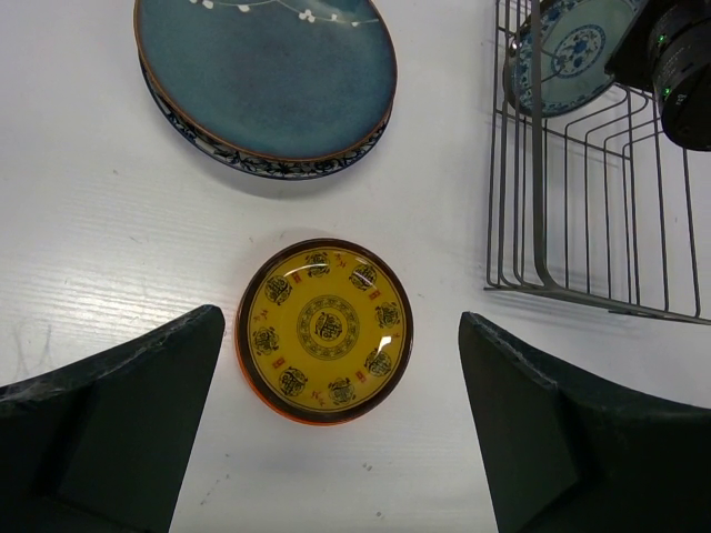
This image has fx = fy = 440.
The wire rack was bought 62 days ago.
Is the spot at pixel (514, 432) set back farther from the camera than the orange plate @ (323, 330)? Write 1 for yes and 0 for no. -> 0
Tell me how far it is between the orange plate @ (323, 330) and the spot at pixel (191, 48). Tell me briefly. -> Estimated: 247 mm.
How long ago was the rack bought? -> 62 days ago
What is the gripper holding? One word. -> Nothing
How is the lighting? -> Bright, with some glare
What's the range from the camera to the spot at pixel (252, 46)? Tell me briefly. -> Around 364 mm.
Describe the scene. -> Several decorated plates and a wire rack are on a white surface. A round yellow piece with dark patterns lies between two black gripper fingers, and a teal plate is stacked on a patterned one at the top. Another patterned plate stands in the rack at the upper right, near a black device with small green lights.
